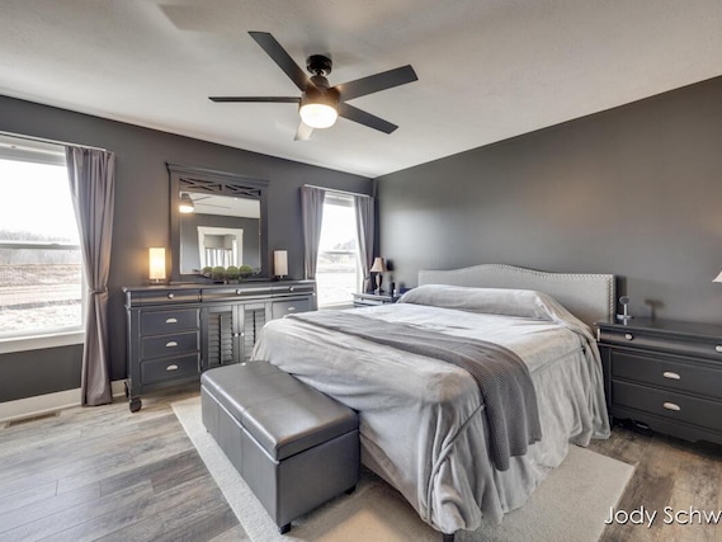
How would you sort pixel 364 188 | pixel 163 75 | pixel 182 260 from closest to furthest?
pixel 163 75, pixel 182 260, pixel 364 188

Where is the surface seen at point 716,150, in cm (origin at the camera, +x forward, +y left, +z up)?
(257, -288, 97)

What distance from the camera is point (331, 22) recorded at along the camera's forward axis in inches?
78.4

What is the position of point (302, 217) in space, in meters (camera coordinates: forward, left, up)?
(4.84, 0.85, 0.78)

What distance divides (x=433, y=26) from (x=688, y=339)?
9.00 ft

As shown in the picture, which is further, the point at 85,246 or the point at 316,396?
the point at 85,246

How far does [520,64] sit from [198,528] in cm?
356

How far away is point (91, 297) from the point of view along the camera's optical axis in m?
3.24

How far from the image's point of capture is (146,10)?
1937 mm

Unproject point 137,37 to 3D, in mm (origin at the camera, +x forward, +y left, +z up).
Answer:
(2169, 1449, 1519)

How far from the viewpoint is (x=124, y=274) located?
354cm

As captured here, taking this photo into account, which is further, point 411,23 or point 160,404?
point 160,404

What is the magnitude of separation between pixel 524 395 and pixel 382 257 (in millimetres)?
3974

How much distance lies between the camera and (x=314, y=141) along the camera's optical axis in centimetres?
402

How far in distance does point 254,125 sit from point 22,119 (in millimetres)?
1978

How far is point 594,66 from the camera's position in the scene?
2.41m

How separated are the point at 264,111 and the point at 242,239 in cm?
171

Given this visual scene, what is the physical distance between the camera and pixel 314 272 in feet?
16.1

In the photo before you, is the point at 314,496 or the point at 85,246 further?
the point at 85,246

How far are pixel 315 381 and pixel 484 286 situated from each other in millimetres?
2629

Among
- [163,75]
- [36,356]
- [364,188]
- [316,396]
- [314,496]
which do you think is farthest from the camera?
[364,188]

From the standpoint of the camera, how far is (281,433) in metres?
1.65

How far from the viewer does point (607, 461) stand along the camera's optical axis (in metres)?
2.17
